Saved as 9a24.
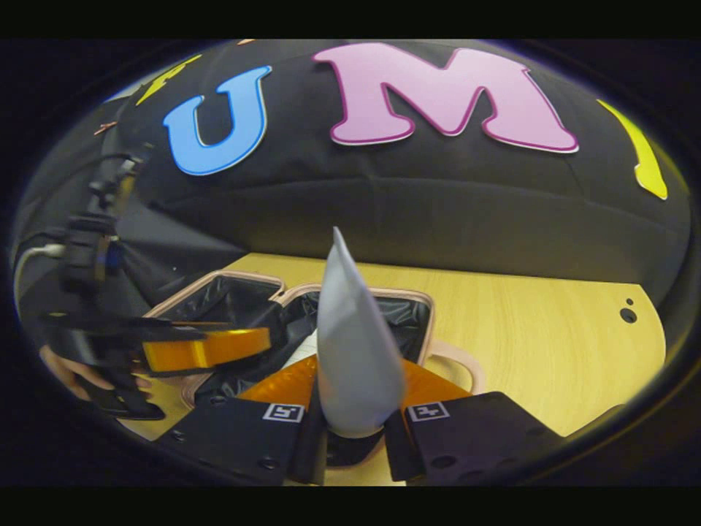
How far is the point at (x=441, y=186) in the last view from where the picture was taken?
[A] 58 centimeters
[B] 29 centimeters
[B]
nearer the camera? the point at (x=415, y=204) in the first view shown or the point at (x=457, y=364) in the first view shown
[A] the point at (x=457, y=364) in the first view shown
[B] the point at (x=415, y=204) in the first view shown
[A]
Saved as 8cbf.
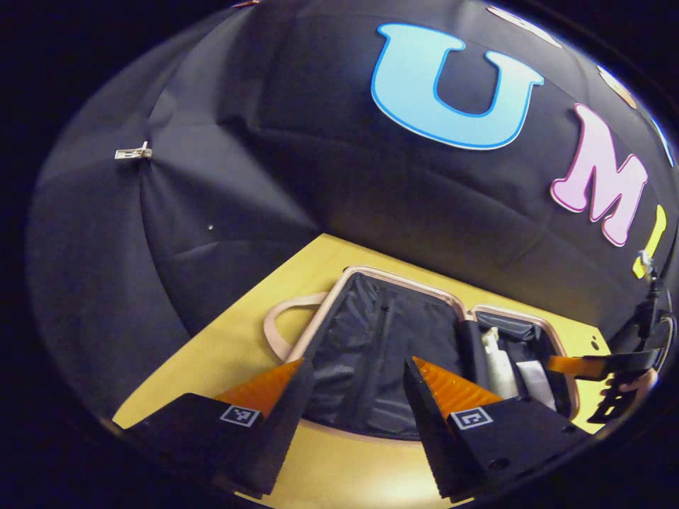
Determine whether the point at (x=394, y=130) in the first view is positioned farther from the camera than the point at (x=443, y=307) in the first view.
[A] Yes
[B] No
[B]
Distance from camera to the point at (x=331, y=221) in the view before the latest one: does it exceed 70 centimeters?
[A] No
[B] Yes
[A]
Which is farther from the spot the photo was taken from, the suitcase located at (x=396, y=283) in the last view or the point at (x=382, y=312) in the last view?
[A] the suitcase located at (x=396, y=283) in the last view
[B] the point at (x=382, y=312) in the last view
[A]
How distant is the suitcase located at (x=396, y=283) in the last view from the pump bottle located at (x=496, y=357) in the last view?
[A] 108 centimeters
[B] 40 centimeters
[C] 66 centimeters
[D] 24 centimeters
[D]
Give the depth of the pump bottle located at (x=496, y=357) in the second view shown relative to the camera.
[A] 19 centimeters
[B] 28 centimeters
[B]
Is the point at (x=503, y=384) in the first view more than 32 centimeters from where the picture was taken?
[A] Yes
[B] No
[B]
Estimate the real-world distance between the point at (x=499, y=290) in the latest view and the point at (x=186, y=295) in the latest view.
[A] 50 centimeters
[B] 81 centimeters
[B]
